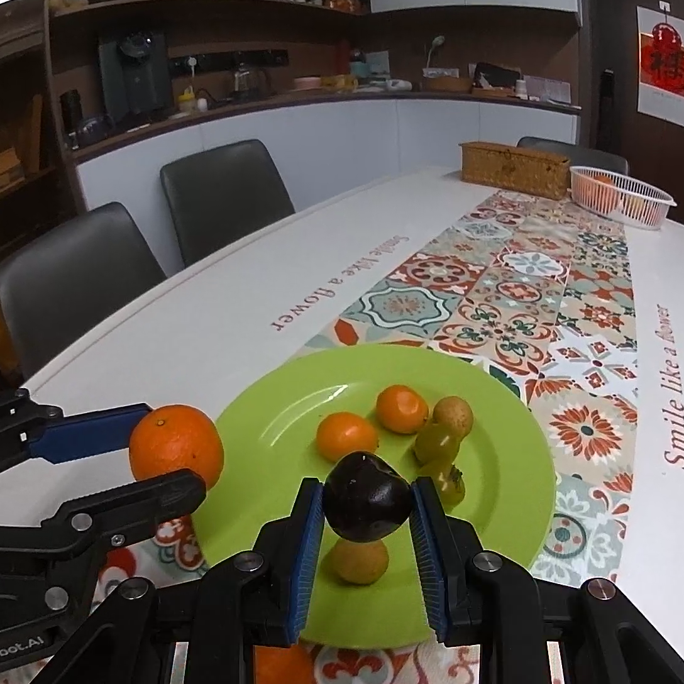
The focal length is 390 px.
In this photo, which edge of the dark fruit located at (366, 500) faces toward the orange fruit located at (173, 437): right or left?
left
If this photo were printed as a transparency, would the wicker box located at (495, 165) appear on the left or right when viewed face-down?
left
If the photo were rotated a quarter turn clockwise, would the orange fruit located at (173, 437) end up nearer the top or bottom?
top
